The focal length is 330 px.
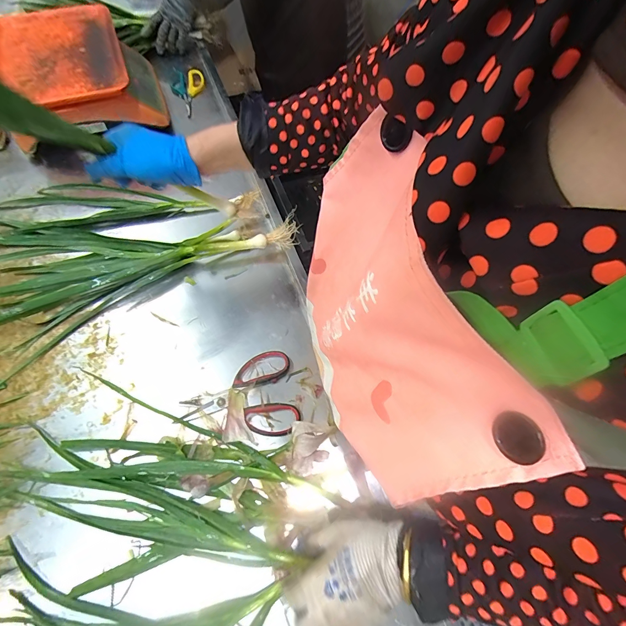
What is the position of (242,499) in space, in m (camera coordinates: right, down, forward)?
(-0.094, 0.249, 0.439)

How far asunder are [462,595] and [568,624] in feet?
0.241

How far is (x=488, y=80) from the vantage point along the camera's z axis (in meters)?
0.144

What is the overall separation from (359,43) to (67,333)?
989 mm

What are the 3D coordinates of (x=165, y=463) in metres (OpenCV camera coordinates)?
(-0.194, 0.197, 0.434)

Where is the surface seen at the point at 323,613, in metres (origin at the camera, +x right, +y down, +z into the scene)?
(0.010, 0.285, 0.311)

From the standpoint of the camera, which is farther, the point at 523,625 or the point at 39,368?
the point at 39,368

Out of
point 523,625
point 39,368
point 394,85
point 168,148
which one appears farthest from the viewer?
point 39,368

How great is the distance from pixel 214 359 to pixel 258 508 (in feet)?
0.736

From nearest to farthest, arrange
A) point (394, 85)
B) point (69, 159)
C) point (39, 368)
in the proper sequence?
point (394, 85) → point (39, 368) → point (69, 159)

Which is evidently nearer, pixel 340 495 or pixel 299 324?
pixel 340 495

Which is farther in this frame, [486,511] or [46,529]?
[46,529]

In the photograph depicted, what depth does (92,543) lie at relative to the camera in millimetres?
418

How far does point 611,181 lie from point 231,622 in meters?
0.522

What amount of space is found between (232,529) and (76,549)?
0.199m

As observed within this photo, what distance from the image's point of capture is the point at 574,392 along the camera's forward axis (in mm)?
129

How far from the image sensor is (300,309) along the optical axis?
579 mm

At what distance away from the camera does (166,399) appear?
1.621 feet

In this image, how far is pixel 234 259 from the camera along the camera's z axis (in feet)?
2.075

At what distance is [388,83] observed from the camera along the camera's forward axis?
179 mm

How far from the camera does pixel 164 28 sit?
32.00 inches

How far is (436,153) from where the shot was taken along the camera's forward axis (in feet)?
0.536

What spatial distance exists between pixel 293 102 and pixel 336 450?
0.457 metres
